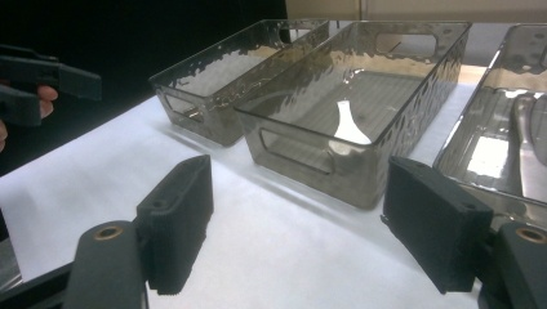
Question: How far would I have to move to get from the point at column 165, row 171 to the point at column 259, row 295 in a straight line, in millimetres? Number only.
Answer: 210

Question: Find the depth of the point at column 370, row 214. In millimetres, please. Number only.
Answer: 246

Question: What depth would a depth sensor at the camera report for the point at column 312, row 63, in millimetres? Number only.
Answer: 369

Question: Ranking the point at column 165, row 171 and the point at column 231, row 249 by distance from the camera, which comes out farther?
Answer: point at column 165, row 171

